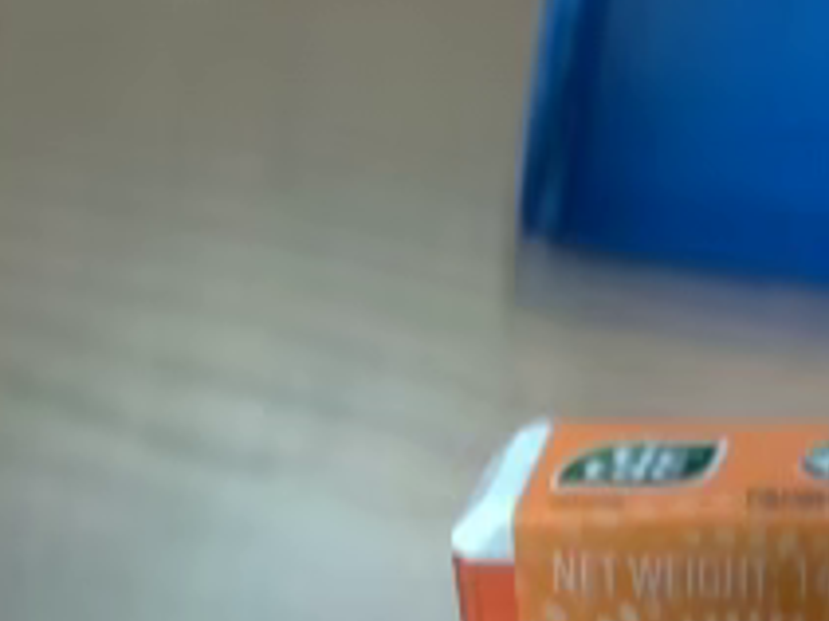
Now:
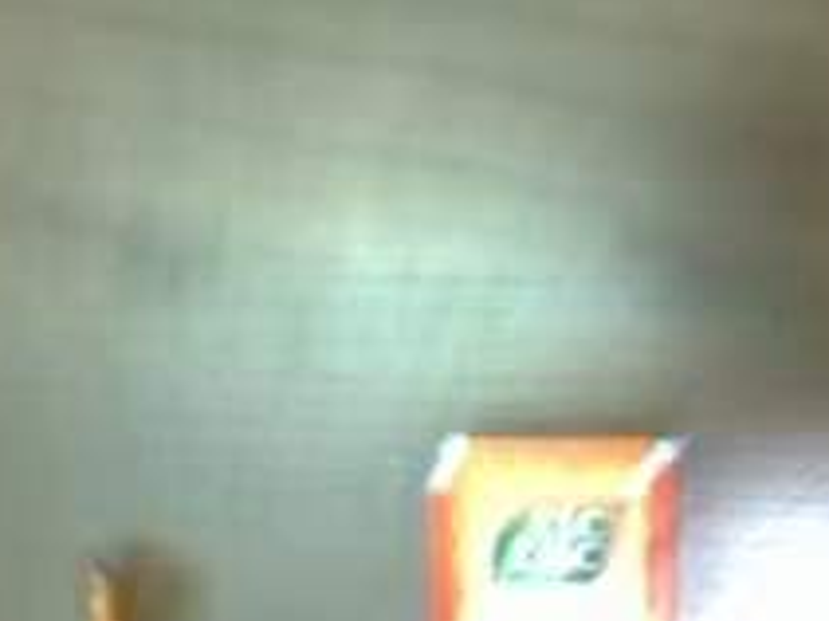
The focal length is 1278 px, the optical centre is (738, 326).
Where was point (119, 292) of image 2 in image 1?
hidden
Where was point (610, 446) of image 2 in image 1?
out of view
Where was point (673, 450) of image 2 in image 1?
out of view
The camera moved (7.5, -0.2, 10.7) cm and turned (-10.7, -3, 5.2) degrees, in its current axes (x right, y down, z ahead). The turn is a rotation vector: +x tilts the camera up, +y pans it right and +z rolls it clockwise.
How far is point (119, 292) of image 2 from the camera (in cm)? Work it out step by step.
Same point in image 1: hidden, so can't triangulate
Estimated depth: about 21.9 cm
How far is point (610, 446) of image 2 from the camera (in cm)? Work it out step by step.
Same point in image 1: out of view, so can't triangulate
Estimated depth: about 22.5 cm
